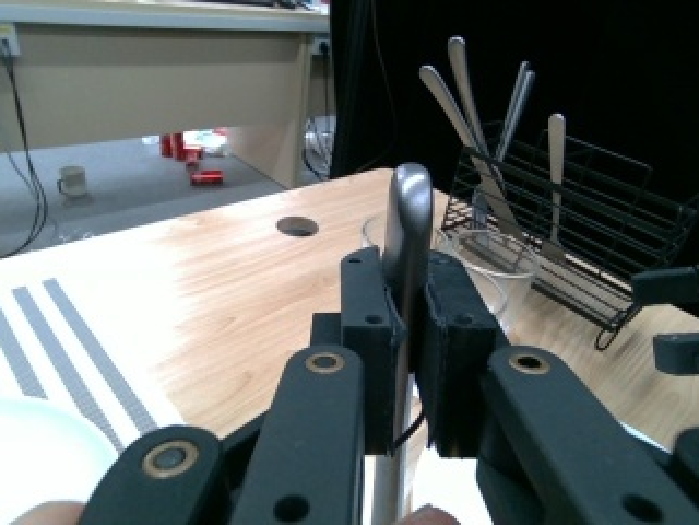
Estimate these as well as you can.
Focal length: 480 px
Q: please estimate depth for the point at (461, 337)
Answer in cm.
A: Around 8 cm.
Q: What's the straight distance from the point at (62, 108) over to the point at (695, 274) in cm?
A: Around 161 cm.
Q: nearer the camera? the point at (444, 57) or the point at (9, 370)
A: The point at (9, 370).
Q: Any idea how far the point at (9, 370) is from the point at (444, 57) in cm?
A: Around 141 cm.
